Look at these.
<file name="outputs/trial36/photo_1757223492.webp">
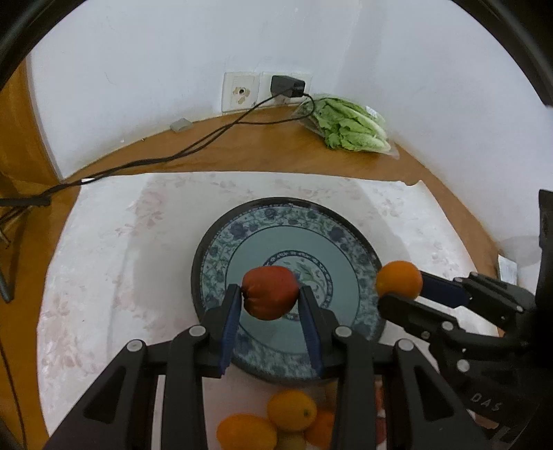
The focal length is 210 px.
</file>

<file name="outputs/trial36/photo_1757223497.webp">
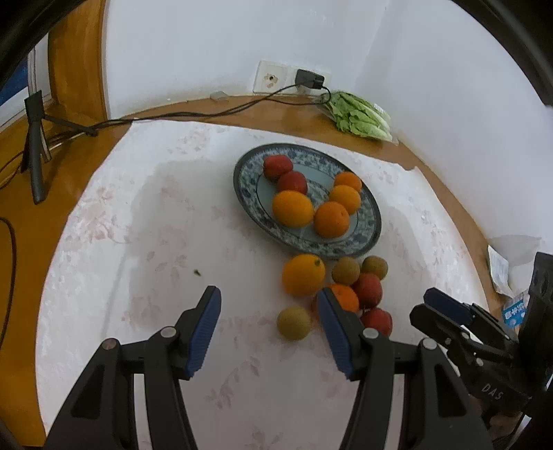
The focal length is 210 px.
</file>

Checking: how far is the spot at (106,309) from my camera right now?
118 millimeters
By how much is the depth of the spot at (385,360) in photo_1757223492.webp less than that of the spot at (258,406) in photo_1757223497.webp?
48 millimeters
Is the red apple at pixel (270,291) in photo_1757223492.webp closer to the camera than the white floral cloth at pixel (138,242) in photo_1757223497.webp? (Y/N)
Y
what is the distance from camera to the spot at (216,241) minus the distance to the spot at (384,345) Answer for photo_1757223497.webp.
112 millimeters
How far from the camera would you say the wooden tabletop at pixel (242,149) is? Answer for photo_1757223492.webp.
305 millimeters
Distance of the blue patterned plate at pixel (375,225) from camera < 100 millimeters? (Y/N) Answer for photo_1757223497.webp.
N
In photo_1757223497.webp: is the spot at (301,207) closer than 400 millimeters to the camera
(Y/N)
Y
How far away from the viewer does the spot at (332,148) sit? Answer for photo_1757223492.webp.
360 millimeters
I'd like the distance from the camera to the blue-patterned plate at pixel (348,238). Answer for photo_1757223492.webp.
210 millimeters
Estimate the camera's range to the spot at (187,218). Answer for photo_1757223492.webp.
204 millimeters
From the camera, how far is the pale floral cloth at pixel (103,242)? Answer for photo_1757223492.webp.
166 millimeters
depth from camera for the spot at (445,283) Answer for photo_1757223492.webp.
106 millimeters
